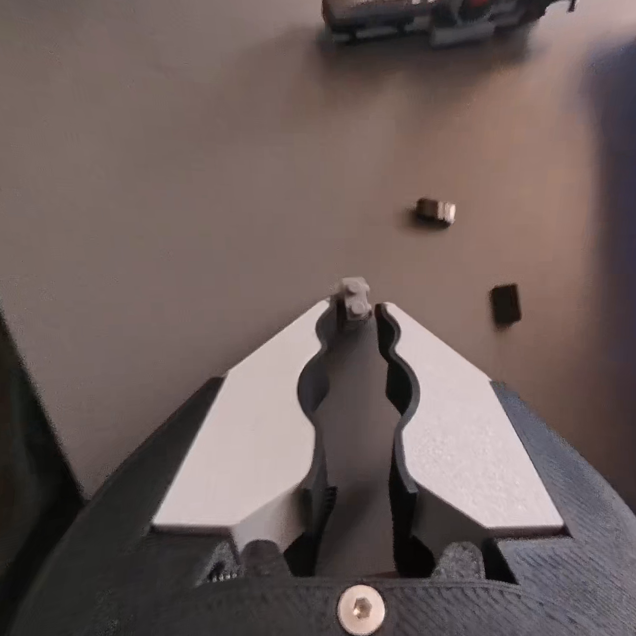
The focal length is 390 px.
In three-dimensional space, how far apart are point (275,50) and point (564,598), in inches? 8.5 in
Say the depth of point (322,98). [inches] 7.2 in
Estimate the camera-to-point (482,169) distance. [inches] 7.1 in
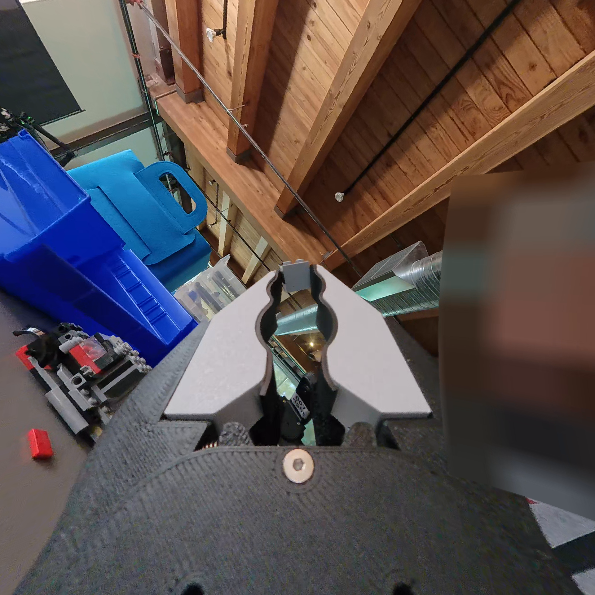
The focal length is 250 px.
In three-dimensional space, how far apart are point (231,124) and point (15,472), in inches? 174.5 in
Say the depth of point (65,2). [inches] 108.2 in
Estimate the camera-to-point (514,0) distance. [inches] 57.1 in
